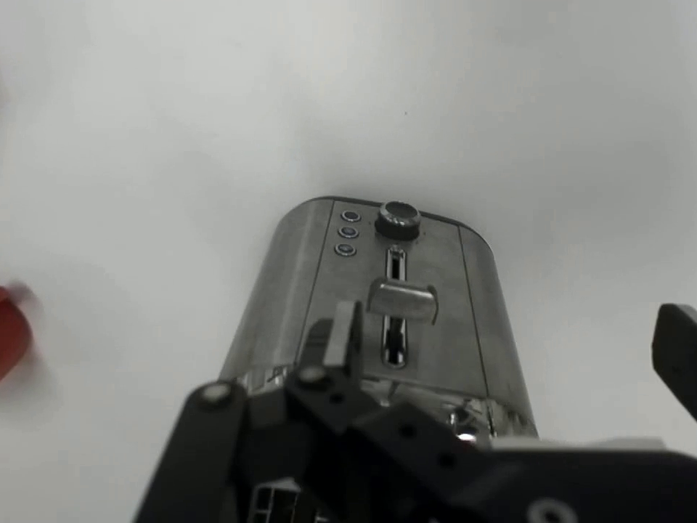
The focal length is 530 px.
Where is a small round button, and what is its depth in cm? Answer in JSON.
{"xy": [345, 249], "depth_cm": 29.8}
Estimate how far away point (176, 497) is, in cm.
8.3
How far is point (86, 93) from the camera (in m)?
0.330
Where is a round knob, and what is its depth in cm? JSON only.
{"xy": [400, 216], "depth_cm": 32.1}
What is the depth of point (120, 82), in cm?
32.7
